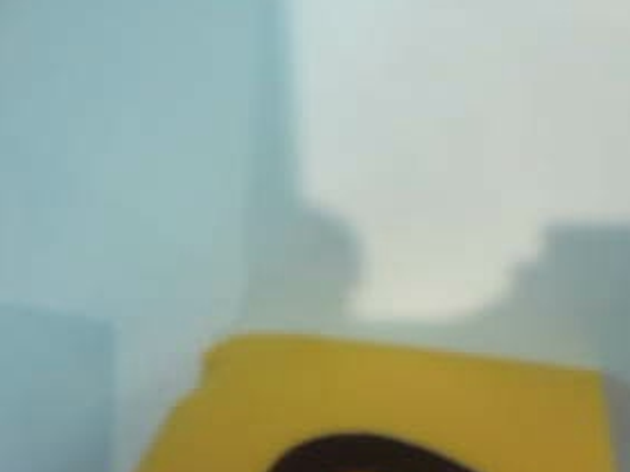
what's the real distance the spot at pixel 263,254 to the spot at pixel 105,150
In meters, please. 0.020 meters.
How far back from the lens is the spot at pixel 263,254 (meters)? 0.123 meters.
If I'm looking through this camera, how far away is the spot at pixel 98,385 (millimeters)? 136 millimeters.
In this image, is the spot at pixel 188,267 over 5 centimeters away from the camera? Yes.
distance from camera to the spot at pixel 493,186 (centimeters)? 11.4 centimeters.
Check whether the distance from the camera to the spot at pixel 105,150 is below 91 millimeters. No.
